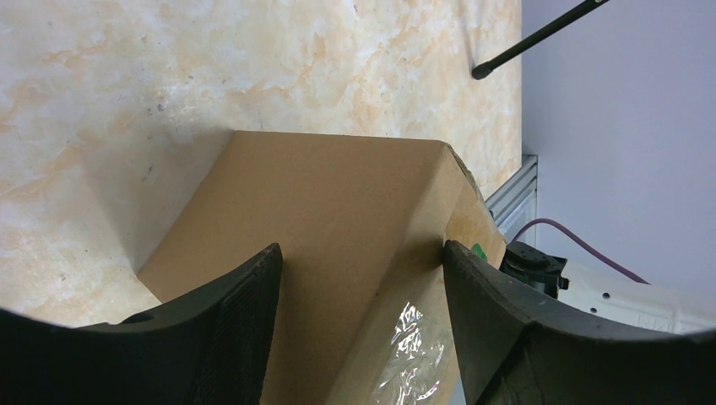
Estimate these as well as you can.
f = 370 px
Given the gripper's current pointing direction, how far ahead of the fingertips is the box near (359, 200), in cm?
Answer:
1.5 cm
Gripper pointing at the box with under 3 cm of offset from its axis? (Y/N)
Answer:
Y
